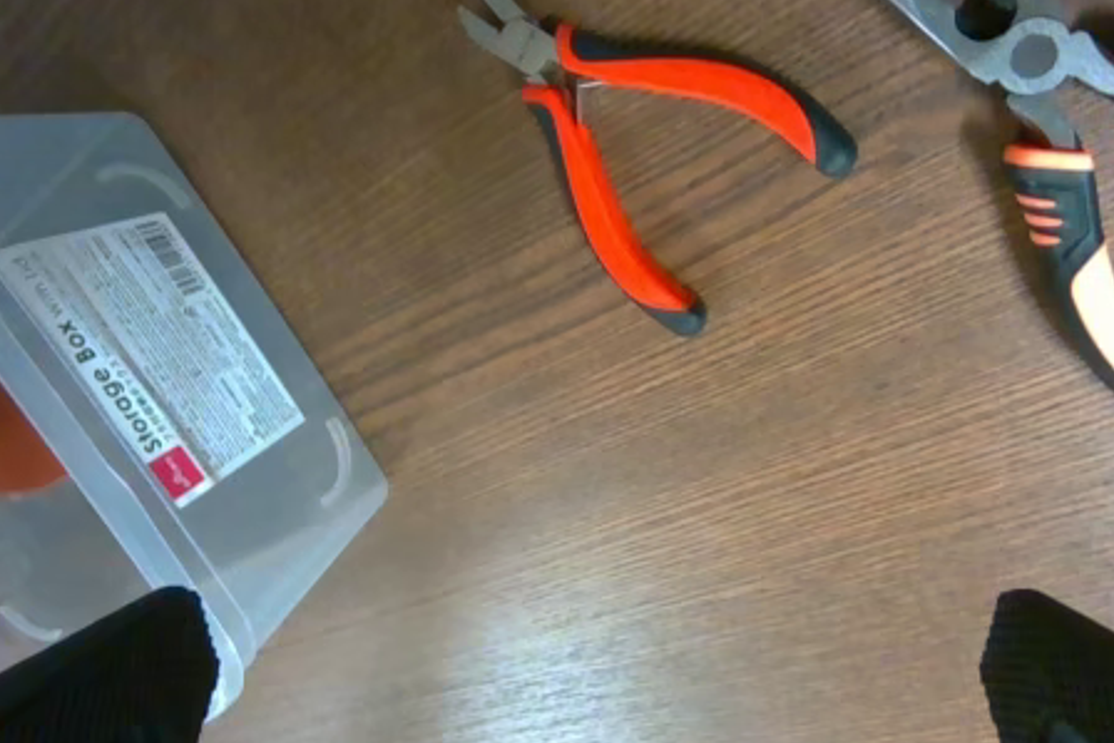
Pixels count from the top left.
In reality, the white label at (118, 291) is 8.1 cm wide.
